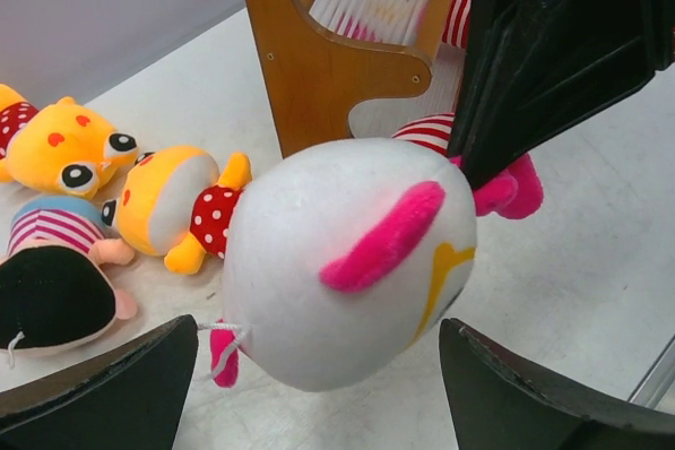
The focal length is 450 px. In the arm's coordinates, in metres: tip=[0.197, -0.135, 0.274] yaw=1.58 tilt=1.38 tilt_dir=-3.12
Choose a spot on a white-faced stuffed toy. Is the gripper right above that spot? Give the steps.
White-faced stuffed toy: at (351, 248)
Going straight down, the gripper lands at: (319, 326)
Offset right in the picture: about 0.011 m
Offset up in the picture: about 0.016 m
Picture right, in the arm's axes = (cos(yaw), sin(yaw)) = (cos(1.58), sin(1.58)) = (-0.009, 1.000)
Picture up, in the arm's axes = (-sin(yaw), cos(yaw)) = (-1.000, -0.009)
Move = offset right * picture right + offset up * picture up = 0.011 * (-0.009, 1.000) + 0.016 * (-1.000, -0.009) = (-0.016, 0.011) m
Target = tip + move = (0.197, -0.135) + (-0.016, 0.011) = (0.181, -0.124) m
Length of the move = sqrt((-0.016)^2 + 0.011^2) = 0.019 m
Lined up (within 0.02 m)? 0.019 < 0.02, so yes
